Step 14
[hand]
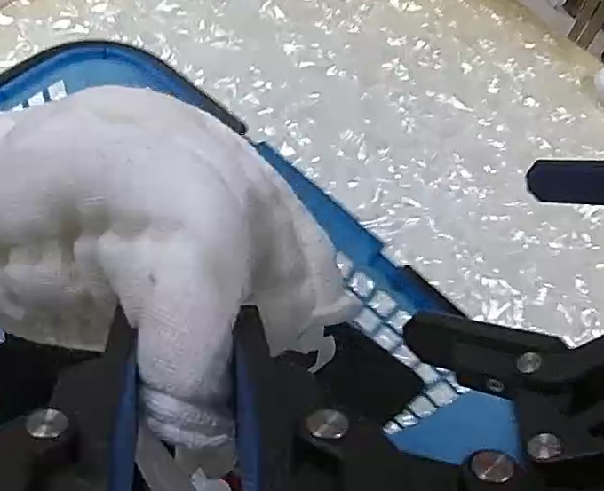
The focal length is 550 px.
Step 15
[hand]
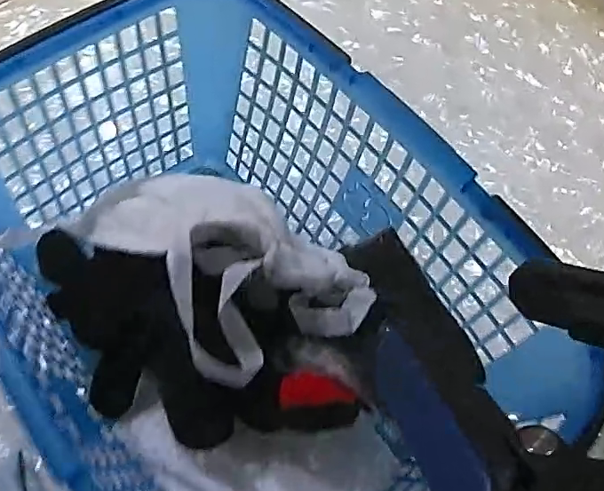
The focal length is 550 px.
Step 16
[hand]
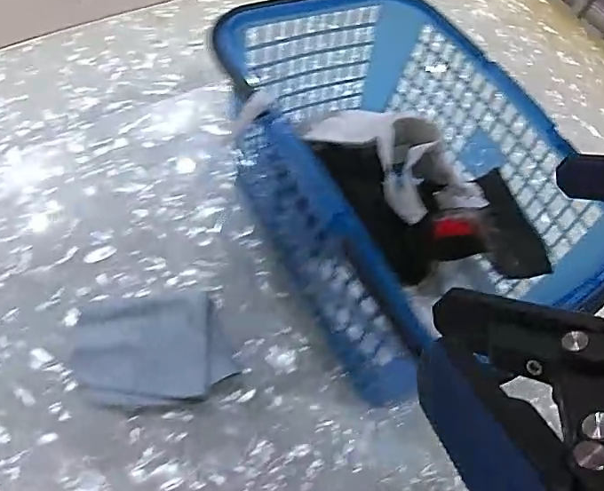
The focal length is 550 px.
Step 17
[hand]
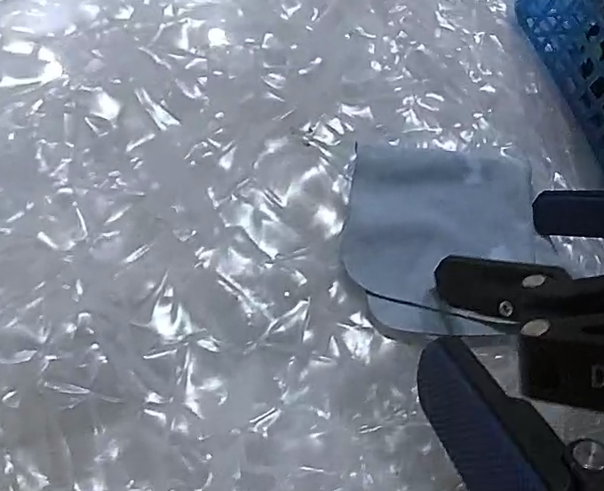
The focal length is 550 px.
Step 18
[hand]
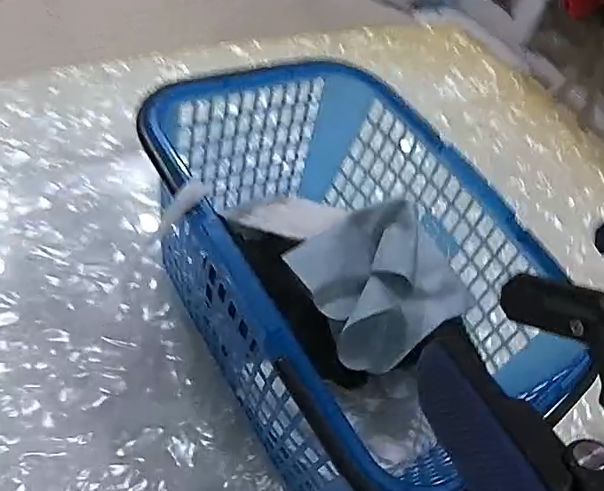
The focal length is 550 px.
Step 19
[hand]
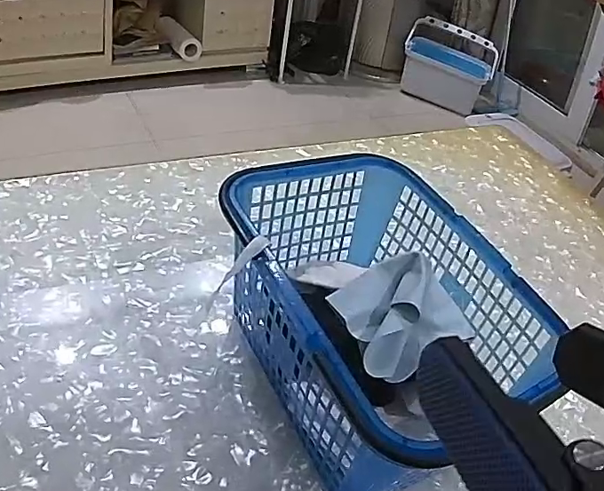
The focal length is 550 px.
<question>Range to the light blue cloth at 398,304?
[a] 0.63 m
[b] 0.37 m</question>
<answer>[b]</answer>
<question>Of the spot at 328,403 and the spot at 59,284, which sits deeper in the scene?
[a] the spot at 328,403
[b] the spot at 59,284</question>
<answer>[b]</answer>
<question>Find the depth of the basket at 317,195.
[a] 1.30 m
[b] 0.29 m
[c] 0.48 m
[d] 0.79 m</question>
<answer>[c]</answer>
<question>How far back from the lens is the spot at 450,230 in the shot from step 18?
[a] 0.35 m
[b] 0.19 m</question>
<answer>[a]</answer>
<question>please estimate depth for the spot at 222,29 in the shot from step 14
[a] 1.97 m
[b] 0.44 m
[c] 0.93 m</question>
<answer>[b]</answer>
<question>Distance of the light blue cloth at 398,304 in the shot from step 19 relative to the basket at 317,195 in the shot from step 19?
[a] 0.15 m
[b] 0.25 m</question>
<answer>[a]</answer>
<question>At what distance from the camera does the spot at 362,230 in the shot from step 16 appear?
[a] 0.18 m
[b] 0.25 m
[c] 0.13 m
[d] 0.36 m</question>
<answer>[b]</answer>
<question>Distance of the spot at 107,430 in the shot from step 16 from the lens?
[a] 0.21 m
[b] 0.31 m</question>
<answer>[b]</answer>
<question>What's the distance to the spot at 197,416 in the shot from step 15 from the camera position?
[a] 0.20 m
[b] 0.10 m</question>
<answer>[a]</answer>
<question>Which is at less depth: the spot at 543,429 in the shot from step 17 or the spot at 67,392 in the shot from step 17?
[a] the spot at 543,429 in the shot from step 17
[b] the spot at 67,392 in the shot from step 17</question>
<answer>[a]</answer>
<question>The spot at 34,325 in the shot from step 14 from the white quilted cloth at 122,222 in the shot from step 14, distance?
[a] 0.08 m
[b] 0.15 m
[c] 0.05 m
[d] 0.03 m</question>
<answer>[c]</answer>
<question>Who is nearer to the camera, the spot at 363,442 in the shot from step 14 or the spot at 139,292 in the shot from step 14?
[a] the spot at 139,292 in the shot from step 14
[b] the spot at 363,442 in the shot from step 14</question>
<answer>[b]</answer>
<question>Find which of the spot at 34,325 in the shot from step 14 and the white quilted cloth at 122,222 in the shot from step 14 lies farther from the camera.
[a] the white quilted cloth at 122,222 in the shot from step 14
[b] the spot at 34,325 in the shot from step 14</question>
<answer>[b]</answer>
